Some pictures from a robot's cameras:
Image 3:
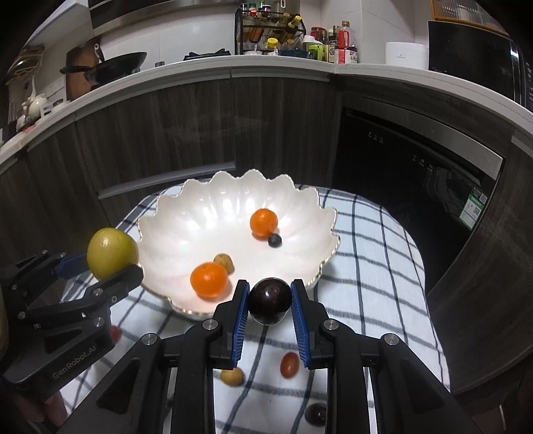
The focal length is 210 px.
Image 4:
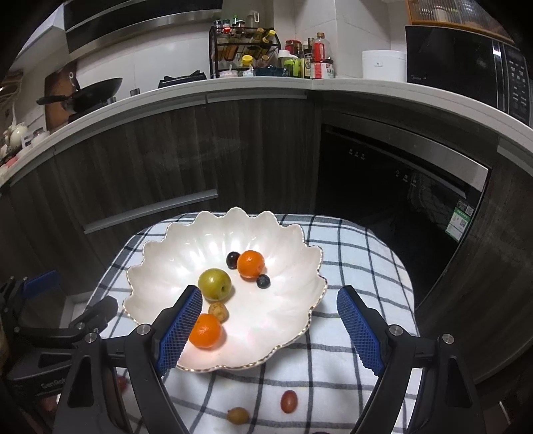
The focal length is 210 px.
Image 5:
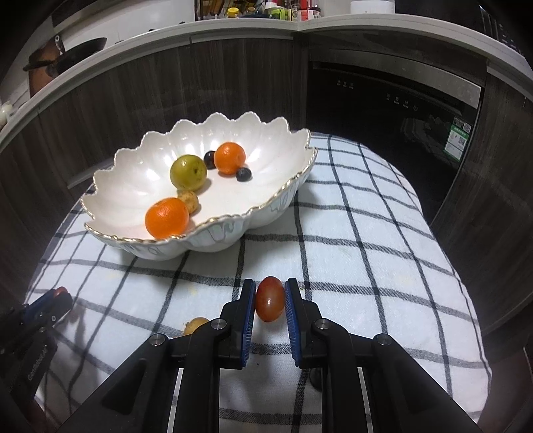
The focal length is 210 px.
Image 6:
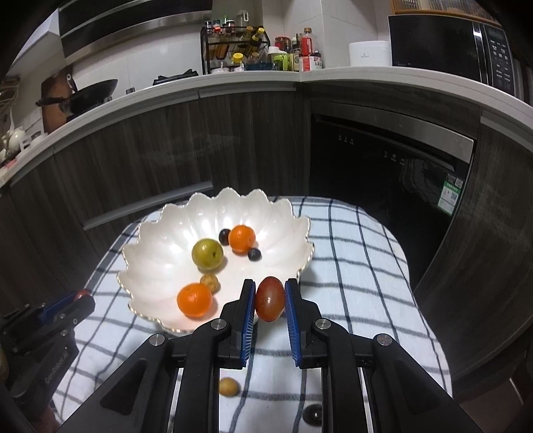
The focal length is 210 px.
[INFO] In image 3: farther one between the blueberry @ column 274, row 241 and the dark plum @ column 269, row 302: The blueberry
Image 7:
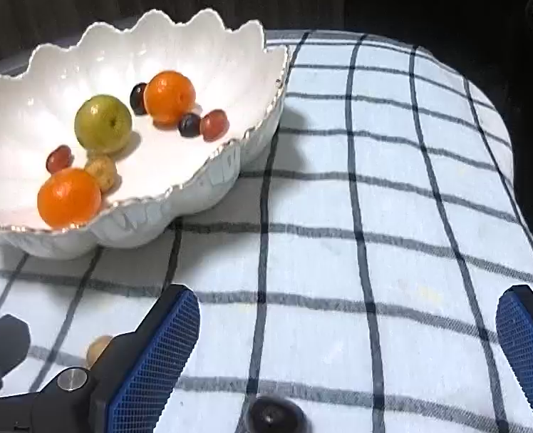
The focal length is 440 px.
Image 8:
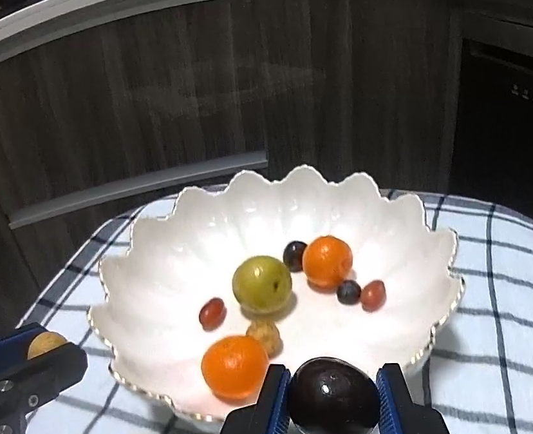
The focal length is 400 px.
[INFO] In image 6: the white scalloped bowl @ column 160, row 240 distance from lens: 32.8 cm
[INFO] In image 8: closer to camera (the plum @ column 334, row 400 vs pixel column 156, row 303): The plum @ column 334, row 400
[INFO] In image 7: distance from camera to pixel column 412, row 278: 23.9 cm
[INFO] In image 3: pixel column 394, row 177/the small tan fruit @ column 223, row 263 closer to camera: The small tan fruit @ column 223, row 263
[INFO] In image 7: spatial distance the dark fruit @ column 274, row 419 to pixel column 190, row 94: 26.8 cm
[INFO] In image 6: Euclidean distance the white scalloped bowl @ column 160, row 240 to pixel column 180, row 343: 31.1 cm
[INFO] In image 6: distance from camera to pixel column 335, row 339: 6.4 cm
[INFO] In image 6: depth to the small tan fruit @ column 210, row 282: 26.2 cm
